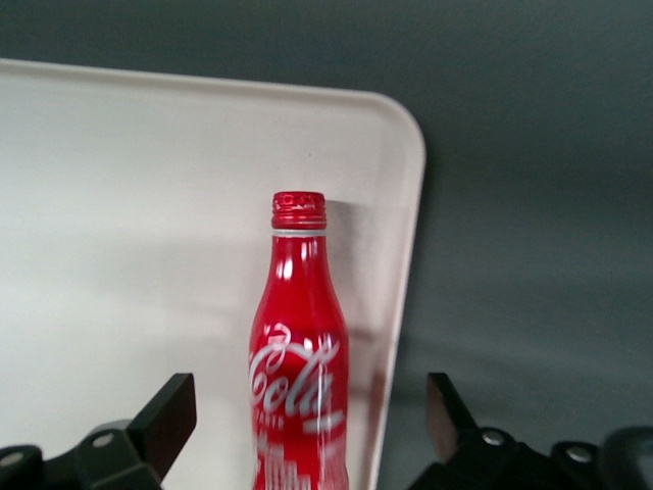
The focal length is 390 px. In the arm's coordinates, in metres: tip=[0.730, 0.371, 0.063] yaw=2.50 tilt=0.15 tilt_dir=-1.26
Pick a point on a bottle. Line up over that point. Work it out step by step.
Bottle: pixel (300, 346)
Going straight down, the gripper lands at: (319, 355)
Error right in the picture ≈ -0.009 m
Error up in the picture ≈ 0.005 m
Picture right, in the arm's axes = (cos(yaw), sin(yaw)) = (cos(2.50), sin(2.50)) = (-0.801, 0.598)
Picture up, in the arm's axes = (-sin(yaw), cos(yaw)) = (-0.598, -0.801)
Move = error right × picture right + error up × picture up = -0.009 × (-0.801, 0.598) + 0.005 × (-0.598, -0.801) = (0.004, -0.009) m
Goal = tip + move = (0.730, 0.371) + (0.004, -0.009) = (0.734, 0.362) m
Length of the move = √(0.004² + (-0.009)²) = 0.010 m
Already lined up (within 0.02 m)? 0.010 < 0.02, so yes
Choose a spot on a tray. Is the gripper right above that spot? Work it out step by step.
Tray: pixel (133, 204)
Going straight down, the gripper lands at: (319, 355)
Error right in the picture ≈ -0.129 m
Error up in the picture ≈ 0.079 m
Picture right, in the arm's axes = (cos(yaw), sin(yaw)) = (cos(2.50), sin(2.50)) = (-0.801, 0.598)
Picture up, in the arm's axes = (-sin(yaw), cos(yaw)) = (-0.598, -0.801)
Move = error right × picture right + error up × picture up = -0.129 × (-0.801, 0.598) + 0.079 × (-0.598, -0.801) = (0.056, -0.140) m
Goal = tip + move = (0.730, 0.371) + (0.056, -0.140) = (0.786, 0.231) m
Length of the move = √(0.056² + (-0.140)²) = 0.151 m
Lined up (within 0.02 m)? 0.151 ≥ 0.02, so no
